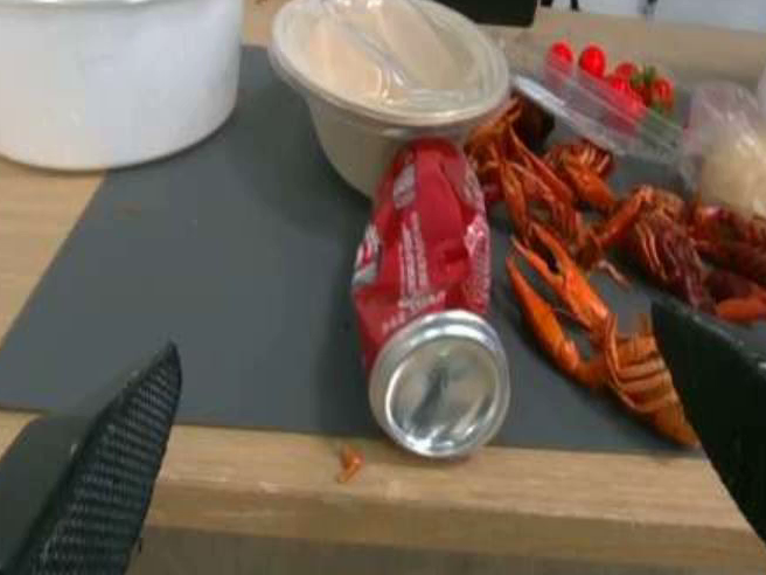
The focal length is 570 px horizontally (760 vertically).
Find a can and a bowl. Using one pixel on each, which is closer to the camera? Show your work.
Can: at (433, 357), depth ≈ 20.6 cm
Bowl: at (83, 23), depth ≈ 31.4 cm
Compare the depths: 20.6 < 31.4
Closer to the camera: can
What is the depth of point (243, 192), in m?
0.368
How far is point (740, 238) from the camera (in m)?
0.339
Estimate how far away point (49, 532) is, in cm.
7.6
